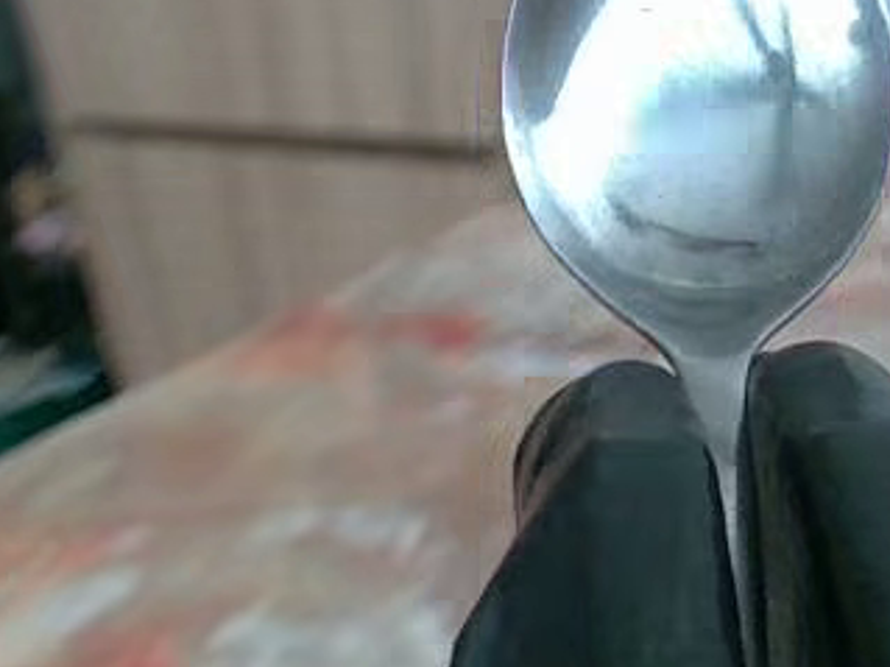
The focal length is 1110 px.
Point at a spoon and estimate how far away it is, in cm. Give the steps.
Position in the image: (696, 65)
Edges: (509, 31), (867, 225)
Size in pixels = sqrt((867 - 509)**2 + (225 - 31)**2) = 407 px
Real size ~ 4.1 cm
Depth = focal length * real size / size in pixels = 1110 * 4.1 / 407 = 11.2 cm
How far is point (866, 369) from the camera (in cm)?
9.8
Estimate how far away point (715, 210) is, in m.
0.110
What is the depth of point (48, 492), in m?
0.443
